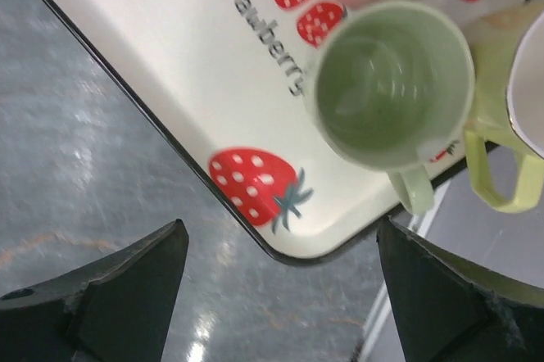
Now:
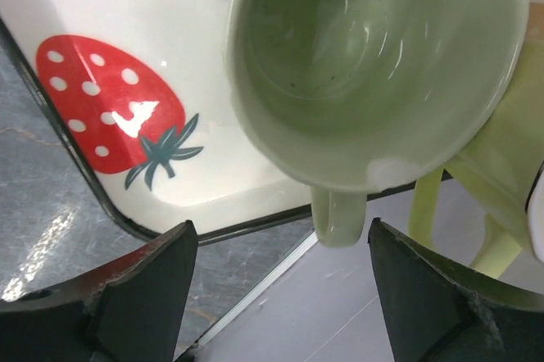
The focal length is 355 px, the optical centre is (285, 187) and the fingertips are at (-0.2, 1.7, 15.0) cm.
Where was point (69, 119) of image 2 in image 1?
[232, 198]
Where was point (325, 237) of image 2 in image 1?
[412, 207]
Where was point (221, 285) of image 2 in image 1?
[359, 291]
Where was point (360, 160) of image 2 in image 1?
[411, 149]
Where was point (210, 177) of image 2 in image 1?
[322, 209]
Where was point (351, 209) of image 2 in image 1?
[418, 178]
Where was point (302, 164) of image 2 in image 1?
[380, 163]
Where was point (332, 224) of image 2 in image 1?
[412, 192]
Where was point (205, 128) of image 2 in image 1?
[310, 176]
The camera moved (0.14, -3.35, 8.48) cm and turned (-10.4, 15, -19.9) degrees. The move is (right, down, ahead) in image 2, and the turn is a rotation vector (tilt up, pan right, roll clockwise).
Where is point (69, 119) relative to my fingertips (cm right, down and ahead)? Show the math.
In image 1: (232, 198)
Lens distortion: small
Corrected for the turn = (232, 198) rotated by (10.4, -15, 19.9) degrees = (142, 95)
Parallax in x = 142 − 69 = 73 px
Pixels from centre = 142 − 285 = -143 px
Depth = (focal length × move right − pixels from centre × move ahead) ÷ parallax = (355 × 0.14 − (-143) × 8.48) ÷ 73 = (49.7 − (-1212.64)) ÷ 73 = 1262.34 ÷ 73 = 17.3 cm
Right of the camera = (x − centre x) × depth ÷ focal length = (69 − 285) × 17.3 ÷ 355 = -10.5 cm
Down from the camera = (y − centre y) × depth ÷ focal length = (119 − 187) × 17.3 ÷ 355 = -3.3 cm
Offset = (right, down, depth) − fingertips = (-10.5, -3.3, 17.3) − (-0.2, 1.7, 15.0) = (-10.3, -5.0, 2.3) cm
Would closing now pinch that exact spot? no
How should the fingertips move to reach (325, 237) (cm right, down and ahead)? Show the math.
In image 1: (412, 207)
Lens distortion: small
Corrected for the turn = (412, 207) rotated by (10.4, -15, 19.9) degrees = (313, 168)
Parallax in y = 168 − 237 = -69 px
Pixels from centre = 168 − 187 = -19 px
Depth = (focal length × move down − pixels from centre × move ahead) ÷ parallax = (355 × (-3.35) − (-19) × 8.48) ÷ (-69) = (-1189.25 − (-161.12)) ÷ (-69) = -1028.13 ÷ (-69) = 14.9 cm
Right of the camera = (x − centre x) × depth ÷ focal length = (325 − 285) × 14.9 ÷ 355 = 1.7 cm
Down from the camera = (y − centre y) × depth ÷ focal length = (237 − 187) × 14.9 ÷ 355 = 2.1 cm
Offset = (right, down, depth) − fingertips = (1.7, 2.1, 14.9) − (-0.2, 1.7, 15.0) = (1.9, 0.4, -0.1) cm
Would closing now pinch that exact spot? yes
